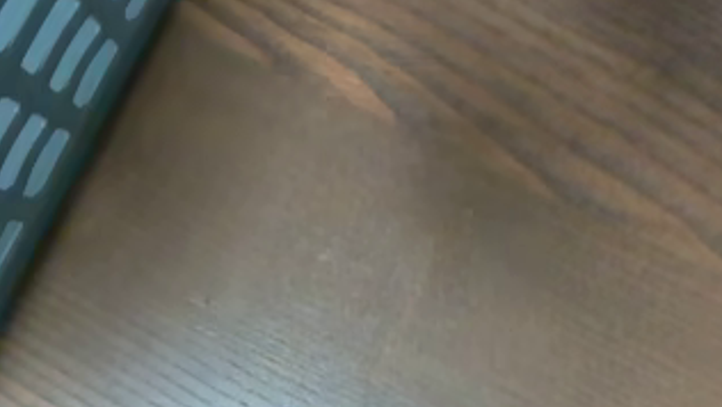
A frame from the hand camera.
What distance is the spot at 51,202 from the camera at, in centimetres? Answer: around 29.8 cm
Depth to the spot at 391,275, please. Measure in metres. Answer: around 0.311 m
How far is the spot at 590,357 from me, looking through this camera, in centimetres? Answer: around 30.2 cm
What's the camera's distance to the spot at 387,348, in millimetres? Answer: around 307 mm
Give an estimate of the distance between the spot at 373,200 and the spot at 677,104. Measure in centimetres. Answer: around 13.7 cm
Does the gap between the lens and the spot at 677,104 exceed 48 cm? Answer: no
